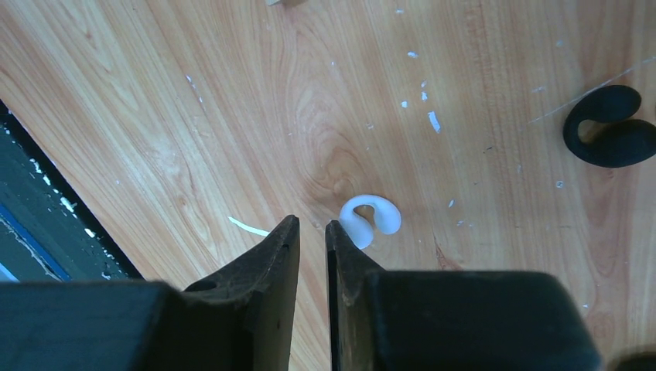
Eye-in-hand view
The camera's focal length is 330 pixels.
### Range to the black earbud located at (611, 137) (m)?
About 0.107 m.

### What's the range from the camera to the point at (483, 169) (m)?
About 0.131 m.

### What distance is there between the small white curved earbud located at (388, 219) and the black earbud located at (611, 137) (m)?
About 0.085 m.

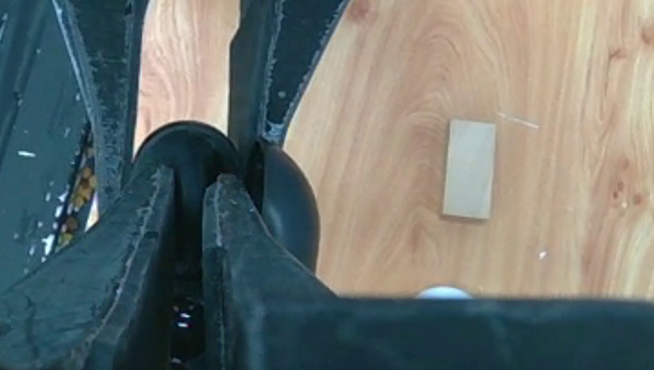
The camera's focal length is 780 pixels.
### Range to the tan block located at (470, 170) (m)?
About 0.420 m.

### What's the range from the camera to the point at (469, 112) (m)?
About 0.434 m.

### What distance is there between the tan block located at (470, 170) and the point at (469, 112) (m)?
About 0.035 m.

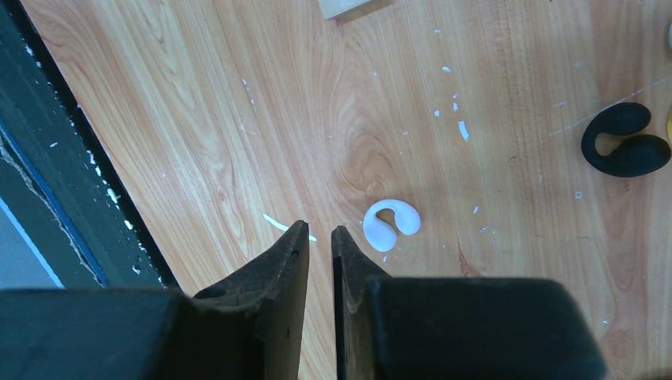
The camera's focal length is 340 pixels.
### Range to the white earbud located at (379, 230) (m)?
About 0.166 m.

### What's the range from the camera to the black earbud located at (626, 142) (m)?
About 0.122 m.

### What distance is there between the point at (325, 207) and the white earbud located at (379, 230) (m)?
About 0.032 m.

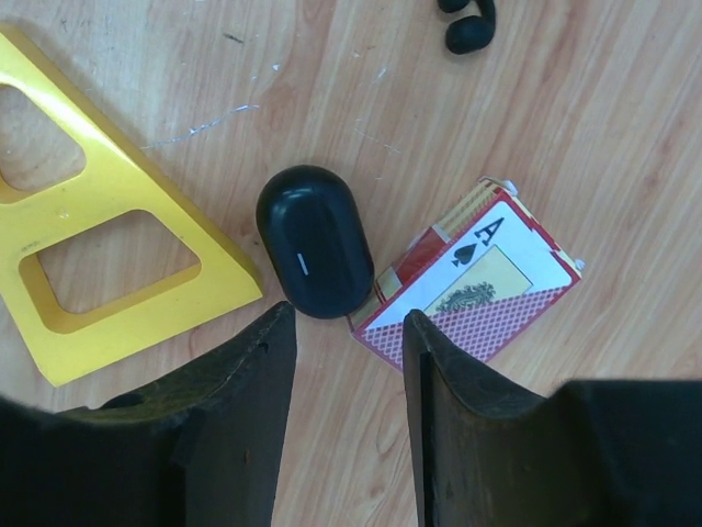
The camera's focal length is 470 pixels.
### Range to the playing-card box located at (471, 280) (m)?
About 0.205 m.

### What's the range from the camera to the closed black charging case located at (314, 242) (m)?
About 0.182 m.

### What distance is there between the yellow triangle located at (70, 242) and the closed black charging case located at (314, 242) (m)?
About 0.098 m.

